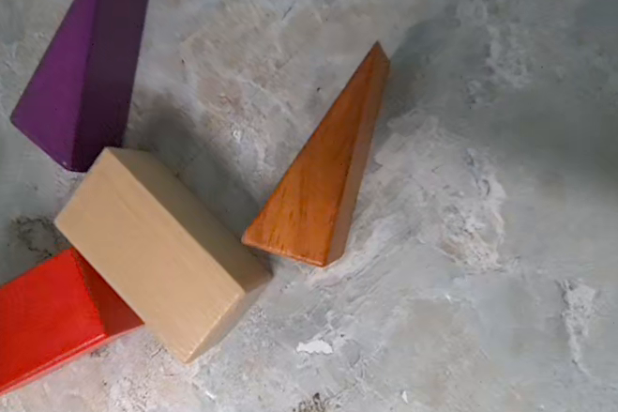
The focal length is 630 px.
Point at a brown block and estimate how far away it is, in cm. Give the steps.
Position in the image: (136, 224)
Opposite edges: (84, 177), (233, 323)
Size in the image = sqrt((233 - 84)**2 + (323 - 177)**2) = 209 px
Actual size ~ 6.0 cm
Distance from the camera = focal length * actual size / size in the image = 630 * 6.0 / 209 = 18.1 cm
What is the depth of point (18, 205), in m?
0.227
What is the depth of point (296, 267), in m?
0.204
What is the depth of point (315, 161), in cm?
17.5
